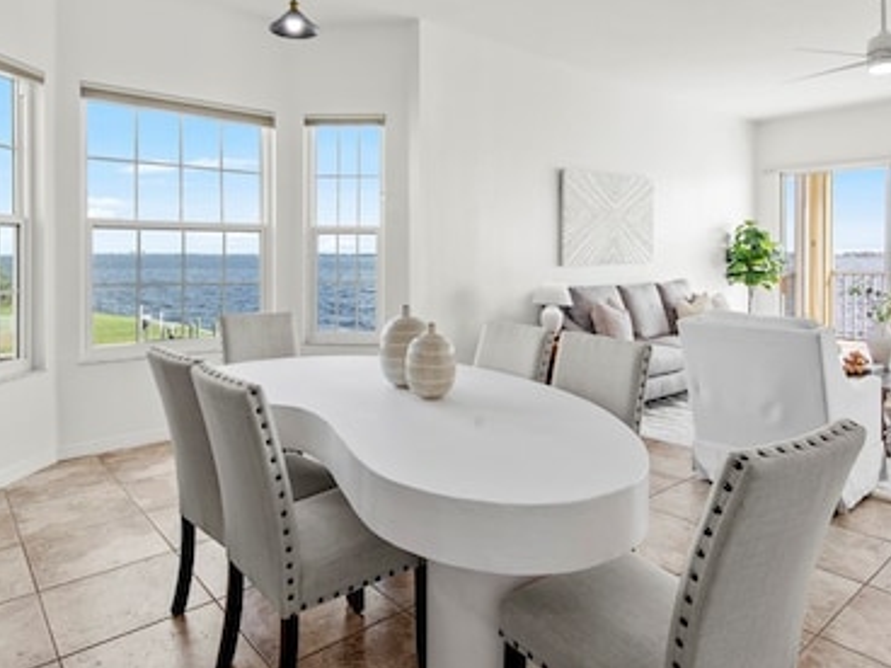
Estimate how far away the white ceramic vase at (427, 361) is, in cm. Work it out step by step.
Edge pixels: (431, 322), (430, 400)
Real span ≈ 26.2 cm
Span in the image = sqrt((431 - 430)^2 + (400 - 322)^2) = 78 px
Focal length ≈ 640 px
Distance = focal length * real span / span in the image = 640 * 26.2 / 78 = 215.0 cm
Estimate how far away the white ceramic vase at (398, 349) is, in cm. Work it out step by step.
Edge pixels: (409, 305), (386, 380)
Real span ≈ 28.5 cm
Span in the image = sqrt((409 - 386)^2 + (380 - 305)^2) = 78 px
Distance = focal length * real span / span in the image = 640 * 28.5 / 78 = 233.8 cm
